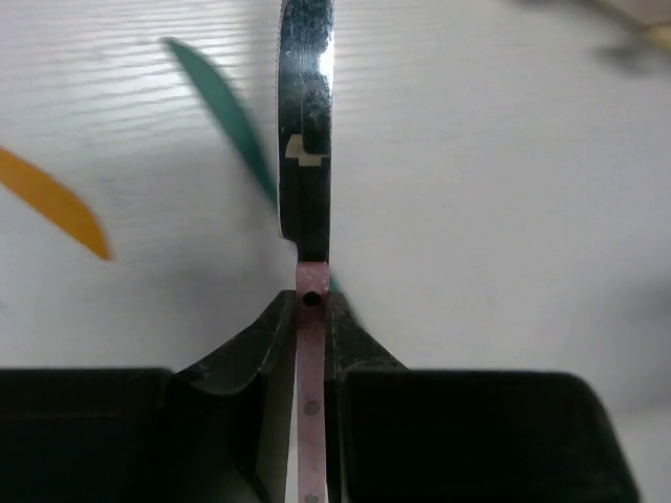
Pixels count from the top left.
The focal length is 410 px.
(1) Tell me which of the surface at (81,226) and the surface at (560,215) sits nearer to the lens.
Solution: the surface at (81,226)
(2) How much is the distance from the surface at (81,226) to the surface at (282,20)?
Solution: 115 millimeters
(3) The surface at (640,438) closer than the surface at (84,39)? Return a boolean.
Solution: false
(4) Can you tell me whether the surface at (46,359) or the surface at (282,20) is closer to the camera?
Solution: the surface at (282,20)
